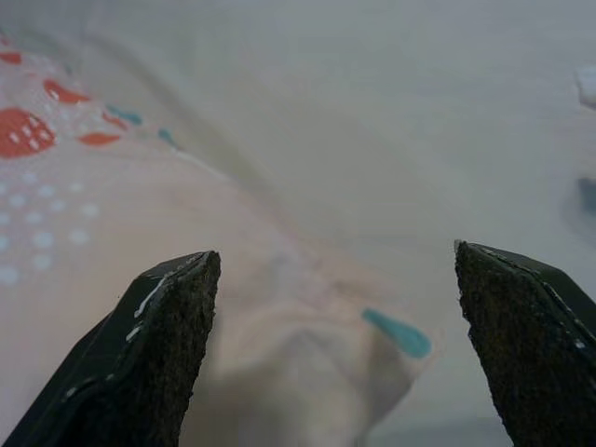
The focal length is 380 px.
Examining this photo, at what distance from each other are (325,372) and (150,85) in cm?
40.1

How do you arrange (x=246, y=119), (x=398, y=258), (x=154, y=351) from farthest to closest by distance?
1. (x=246, y=119)
2. (x=398, y=258)
3. (x=154, y=351)

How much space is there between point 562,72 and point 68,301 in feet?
1.382

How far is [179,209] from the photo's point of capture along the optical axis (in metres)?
0.167

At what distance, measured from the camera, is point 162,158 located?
193 millimetres

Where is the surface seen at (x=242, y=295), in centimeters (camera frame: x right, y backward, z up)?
(-2.3, -15.3, -2.9)

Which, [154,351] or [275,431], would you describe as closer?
[154,351]

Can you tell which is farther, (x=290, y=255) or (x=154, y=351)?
(x=290, y=255)

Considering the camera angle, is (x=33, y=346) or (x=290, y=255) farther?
(x=290, y=255)

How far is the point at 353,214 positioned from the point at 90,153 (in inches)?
7.18

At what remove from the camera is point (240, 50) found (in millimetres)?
450

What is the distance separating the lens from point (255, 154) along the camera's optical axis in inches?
13.56

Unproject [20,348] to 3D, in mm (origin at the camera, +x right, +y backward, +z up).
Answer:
(-92, -124, -41)

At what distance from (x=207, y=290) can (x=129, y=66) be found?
46.1 cm

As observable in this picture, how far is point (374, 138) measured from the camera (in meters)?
0.335

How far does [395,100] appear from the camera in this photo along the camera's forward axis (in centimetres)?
36.0

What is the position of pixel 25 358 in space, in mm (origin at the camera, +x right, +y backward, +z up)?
(-89, -123, -44)

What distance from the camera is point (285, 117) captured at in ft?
1.207

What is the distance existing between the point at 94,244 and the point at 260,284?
6.7 cm

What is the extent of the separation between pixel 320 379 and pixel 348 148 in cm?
22.6

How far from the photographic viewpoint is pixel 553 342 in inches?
2.57

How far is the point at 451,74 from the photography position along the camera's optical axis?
14.55 inches

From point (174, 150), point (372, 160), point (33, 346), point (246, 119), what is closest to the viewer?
point (33, 346)
